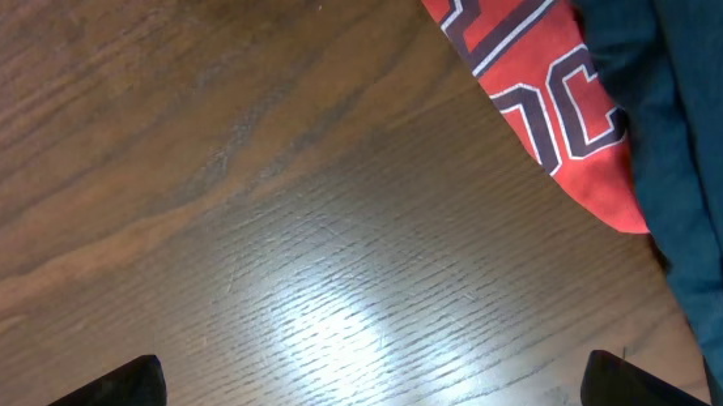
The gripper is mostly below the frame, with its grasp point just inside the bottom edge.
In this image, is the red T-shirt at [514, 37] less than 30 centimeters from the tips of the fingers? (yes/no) yes
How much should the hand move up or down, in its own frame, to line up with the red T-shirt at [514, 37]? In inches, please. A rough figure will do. It's 3 inches up.
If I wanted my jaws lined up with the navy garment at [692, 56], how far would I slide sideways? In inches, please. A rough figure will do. That's 5 inches to the right.
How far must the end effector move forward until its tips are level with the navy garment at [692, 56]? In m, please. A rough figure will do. I'd say 0.10 meters.
